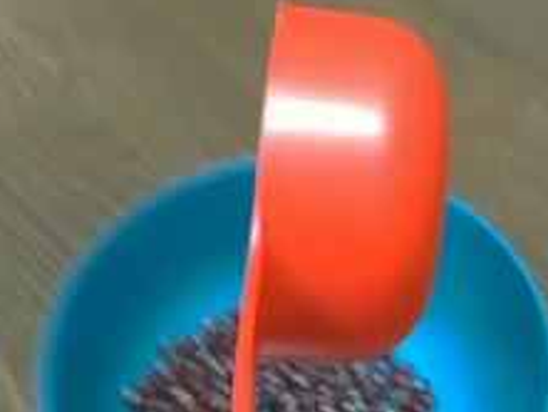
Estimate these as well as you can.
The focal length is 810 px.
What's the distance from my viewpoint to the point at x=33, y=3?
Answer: 61.1 cm.
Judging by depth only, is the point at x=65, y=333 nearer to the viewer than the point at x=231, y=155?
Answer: Yes.
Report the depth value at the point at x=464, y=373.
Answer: 30.8 cm.
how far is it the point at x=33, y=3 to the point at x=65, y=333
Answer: 40.2 cm.
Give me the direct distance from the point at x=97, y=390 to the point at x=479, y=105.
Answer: 31.9 cm.
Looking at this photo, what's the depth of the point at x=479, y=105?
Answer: 50.8 cm.
